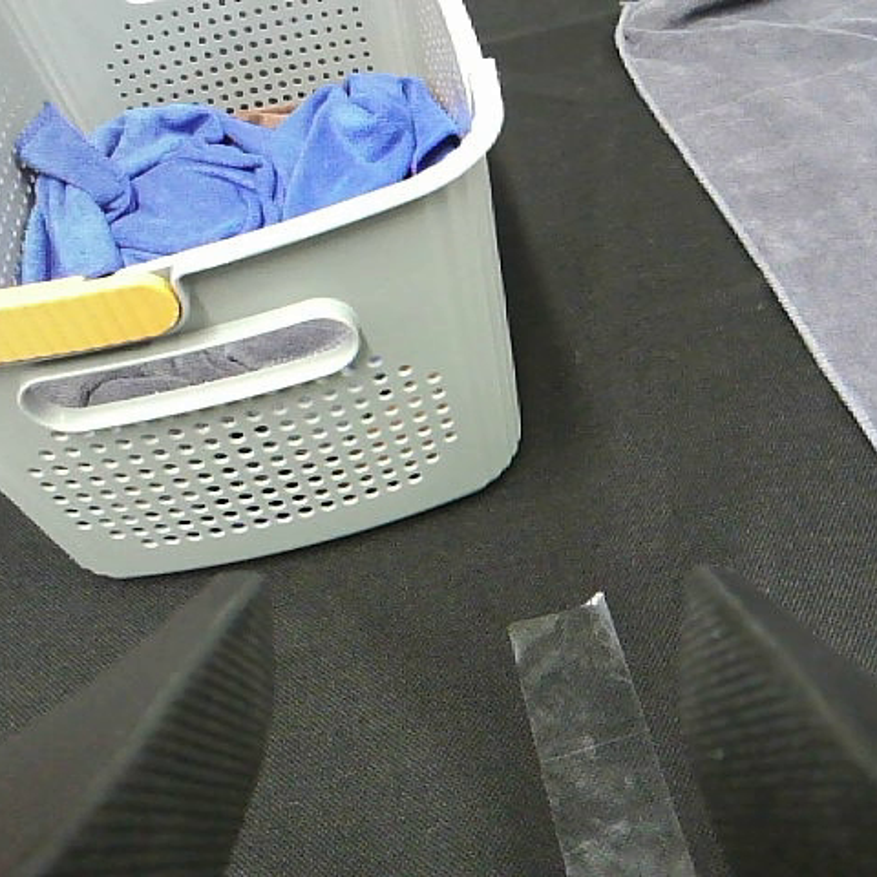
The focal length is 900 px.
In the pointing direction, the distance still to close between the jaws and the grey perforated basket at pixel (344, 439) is 10in.
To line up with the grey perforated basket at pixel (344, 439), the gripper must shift left.
